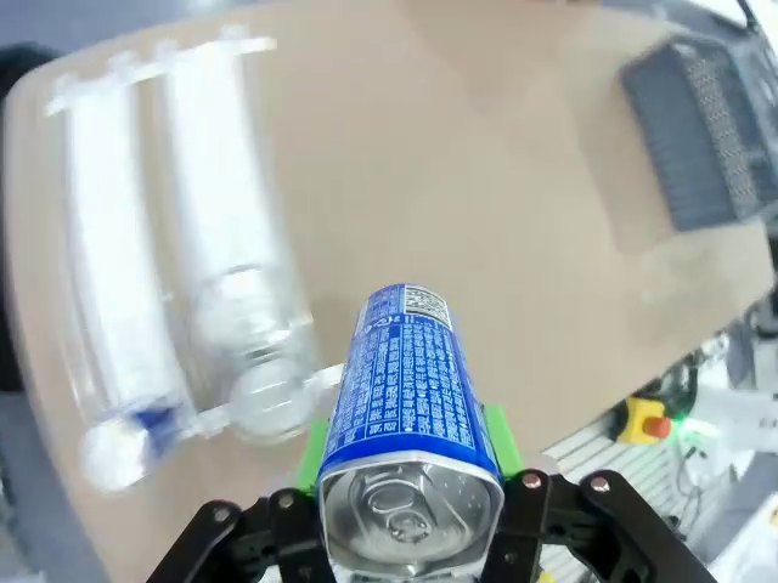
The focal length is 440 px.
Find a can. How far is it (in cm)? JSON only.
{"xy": [411, 494], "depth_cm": 10.0}
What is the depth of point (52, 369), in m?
0.329
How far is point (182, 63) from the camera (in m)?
0.372
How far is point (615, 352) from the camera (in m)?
0.520
